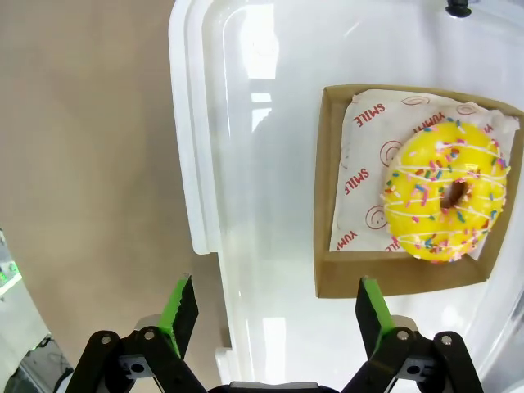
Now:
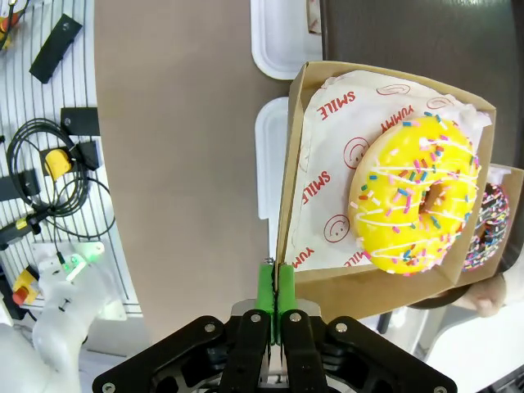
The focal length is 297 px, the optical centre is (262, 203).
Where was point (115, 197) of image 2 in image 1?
out of view
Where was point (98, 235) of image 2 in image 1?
hidden
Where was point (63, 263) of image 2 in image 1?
[0, 272]
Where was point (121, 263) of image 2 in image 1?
hidden
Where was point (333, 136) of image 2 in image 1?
moved
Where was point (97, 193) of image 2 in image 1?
hidden
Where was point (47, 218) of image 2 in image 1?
out of view
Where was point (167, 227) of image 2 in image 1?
[58, 247]
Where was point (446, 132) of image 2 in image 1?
moved
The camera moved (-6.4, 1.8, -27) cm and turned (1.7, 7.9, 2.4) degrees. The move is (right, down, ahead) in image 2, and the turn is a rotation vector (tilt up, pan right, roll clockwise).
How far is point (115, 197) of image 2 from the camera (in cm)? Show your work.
Match in image 1: out of view, so can't triangulate
Estimated depth ~ 44.6 cm
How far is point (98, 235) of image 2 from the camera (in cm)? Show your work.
Match in image 1: hidden, so can't triangulate
Estimated depth ~ 61.8 cm
